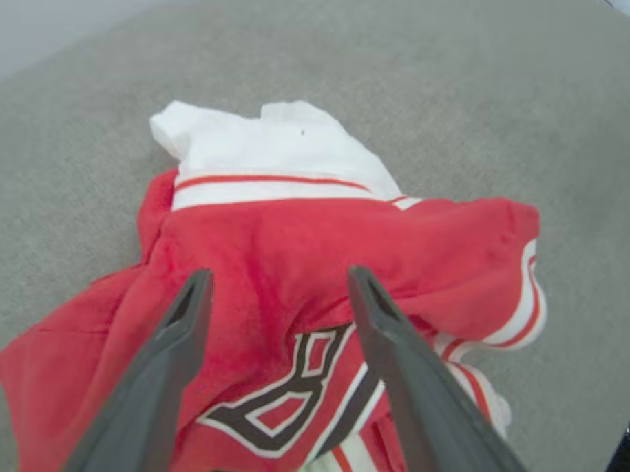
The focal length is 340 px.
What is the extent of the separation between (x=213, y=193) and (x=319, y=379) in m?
0.079

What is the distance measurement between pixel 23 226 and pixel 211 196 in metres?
0.139

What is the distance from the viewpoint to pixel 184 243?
0.119 m

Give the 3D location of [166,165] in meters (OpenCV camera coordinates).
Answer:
(-0.092, -0.044, 0.203)

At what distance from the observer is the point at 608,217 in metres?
0.260

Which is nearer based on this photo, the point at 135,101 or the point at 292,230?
the point at 292,230

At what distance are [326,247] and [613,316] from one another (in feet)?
0.737

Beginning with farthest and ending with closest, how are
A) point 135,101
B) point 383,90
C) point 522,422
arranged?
point 383,90 > point 135,101 > point 522,422

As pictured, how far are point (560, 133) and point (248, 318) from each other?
29.2cm

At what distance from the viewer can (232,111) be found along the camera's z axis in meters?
0.230

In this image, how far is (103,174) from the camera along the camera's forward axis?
0.197 m

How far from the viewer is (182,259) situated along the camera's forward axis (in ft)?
0.388

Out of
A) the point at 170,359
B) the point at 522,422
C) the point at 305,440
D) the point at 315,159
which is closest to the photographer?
the point at 170,359

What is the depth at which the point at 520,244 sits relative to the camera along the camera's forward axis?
0.154 meters

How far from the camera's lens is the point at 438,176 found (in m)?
0.234

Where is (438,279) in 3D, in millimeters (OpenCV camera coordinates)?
(49, 17, 139)

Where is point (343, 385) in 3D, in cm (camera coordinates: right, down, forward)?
(1.0, 5.2, 11.9)

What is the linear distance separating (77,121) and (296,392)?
0.742 feet

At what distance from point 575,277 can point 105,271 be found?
0.290 metres

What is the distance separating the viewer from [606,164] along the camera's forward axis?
0.279 meters

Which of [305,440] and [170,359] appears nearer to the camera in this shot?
[170,359]

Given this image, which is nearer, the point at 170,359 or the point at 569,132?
the point at 170,359

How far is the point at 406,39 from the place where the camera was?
0.294 metres
